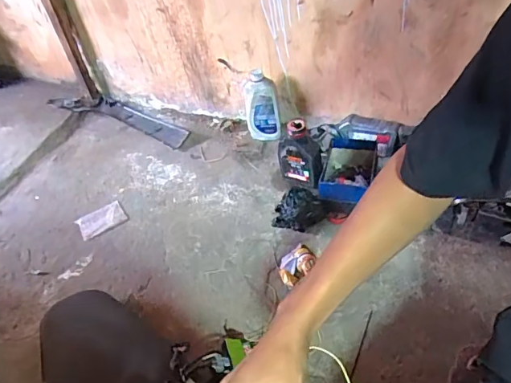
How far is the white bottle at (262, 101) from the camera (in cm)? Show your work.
Opposite edges: (256, 69), (266, 141)
Physical size ≈ 23.2 cm
Size in pixels = √((266 - 256)² + (141 - 69)²) = 73 px
Focal length ≈ 450 px
Distance = focal length × physical size / size in pixels = 450 × 23.2 / 73 = 143.0 cm
